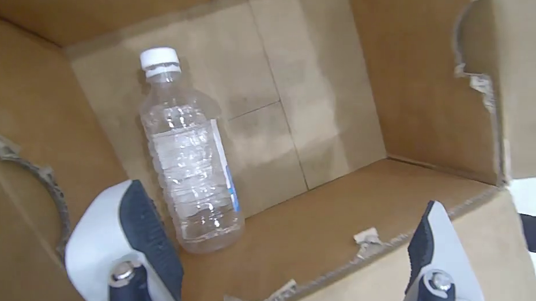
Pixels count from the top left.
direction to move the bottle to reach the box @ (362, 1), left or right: right
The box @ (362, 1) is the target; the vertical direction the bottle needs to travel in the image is up.
